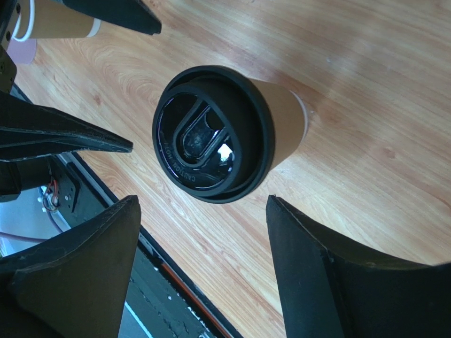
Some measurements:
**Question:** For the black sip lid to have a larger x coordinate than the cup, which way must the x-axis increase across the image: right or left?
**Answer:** right

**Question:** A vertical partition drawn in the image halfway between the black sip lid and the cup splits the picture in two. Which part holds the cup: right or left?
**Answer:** left

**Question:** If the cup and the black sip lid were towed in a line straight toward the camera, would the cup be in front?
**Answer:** no

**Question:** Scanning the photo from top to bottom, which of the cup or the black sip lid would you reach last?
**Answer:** the black sip lid

